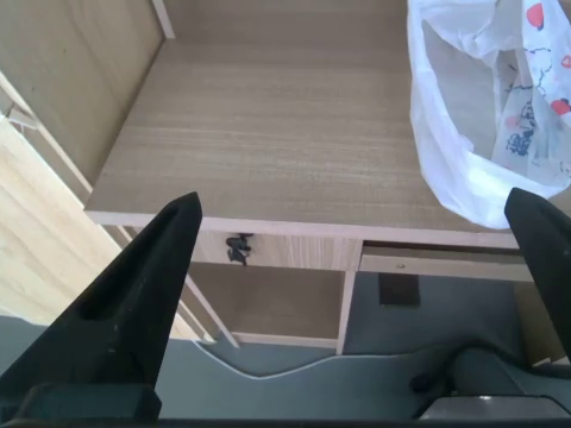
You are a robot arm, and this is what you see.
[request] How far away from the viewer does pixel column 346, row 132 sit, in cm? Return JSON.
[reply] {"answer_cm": 49.8}
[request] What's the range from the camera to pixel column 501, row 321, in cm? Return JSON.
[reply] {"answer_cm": 103.5}
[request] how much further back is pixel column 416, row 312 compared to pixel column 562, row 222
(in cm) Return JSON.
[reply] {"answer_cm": 96.5}
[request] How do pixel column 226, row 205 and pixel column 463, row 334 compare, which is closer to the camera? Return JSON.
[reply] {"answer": "pixel column 226, row 205"}
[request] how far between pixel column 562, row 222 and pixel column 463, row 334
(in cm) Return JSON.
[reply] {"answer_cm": 105.9}
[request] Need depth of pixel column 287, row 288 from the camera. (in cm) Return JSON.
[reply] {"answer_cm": 100.1}
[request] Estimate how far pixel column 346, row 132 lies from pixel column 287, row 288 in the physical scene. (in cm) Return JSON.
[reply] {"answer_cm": 58.6}
